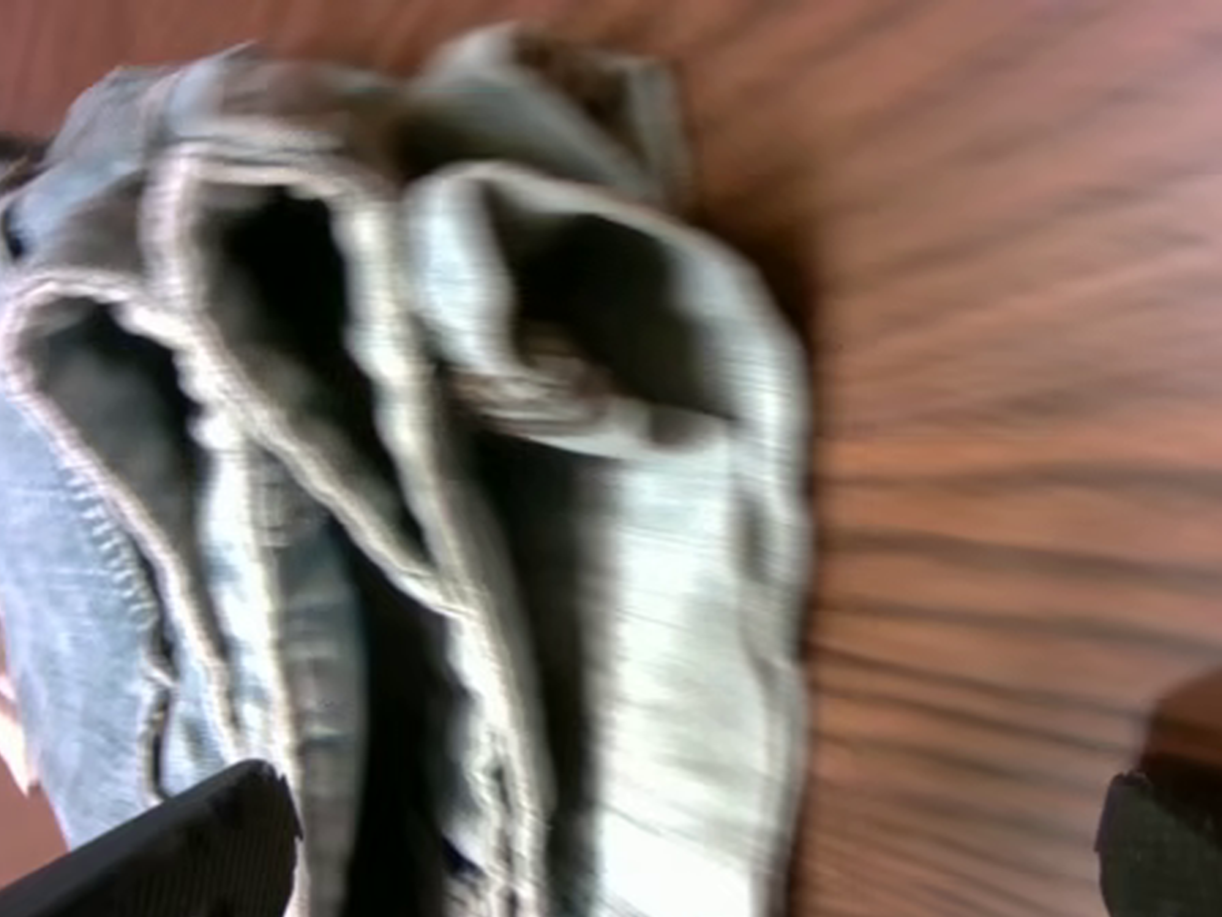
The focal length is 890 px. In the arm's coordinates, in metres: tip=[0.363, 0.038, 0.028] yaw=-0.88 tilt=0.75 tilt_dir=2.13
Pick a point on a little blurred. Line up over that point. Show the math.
Little blurred: at (375, 492)
Spot straight below the gripper: (887, 673)
Offset right in the picture ≈ -0.058 m
Offset up in the picture ≈ 0.023 m
Picture right, in the arm's axes = (cos(yaw), sin(yaw)) = (cos(-0.88), sin(-0.88)) = (0.637, -0.771)
Picture up, in the arm's axes = (-sin(yaw), cos(yaw)) = (0.771, 0.637)
Move = offset right × picture right + offset up × picture up = -0.058 × (0.637, -0.771) + 0.023 × (0.771, 0.637) = (-0.019, 0.059) m
Goal = tip + move = (0.363, 0.038) + (-0.019, 0.059) = (0.344, 0.097) m
Distance to move = √((-0.019)² + 0.059²) = 0.062 m
Lined up before moving (within 0.02 m)? 0.062 ≥ 0.02, so no
